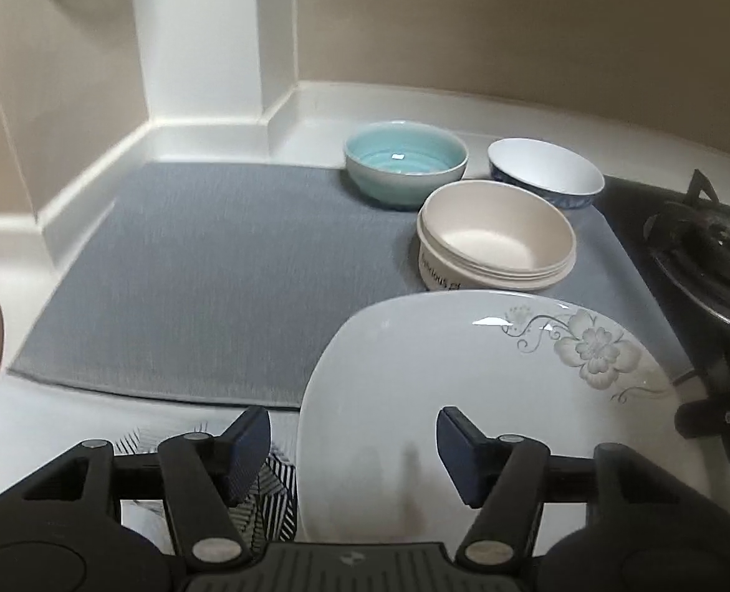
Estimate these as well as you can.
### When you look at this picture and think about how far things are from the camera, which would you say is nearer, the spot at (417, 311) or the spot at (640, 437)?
The spot at (640, 437)

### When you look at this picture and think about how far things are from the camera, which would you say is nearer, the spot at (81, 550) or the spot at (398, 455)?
The spot at (81, 550)

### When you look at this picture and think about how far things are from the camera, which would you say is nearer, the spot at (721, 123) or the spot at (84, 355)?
The spot at (84, 355)

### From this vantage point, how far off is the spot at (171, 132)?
~496 millimeters

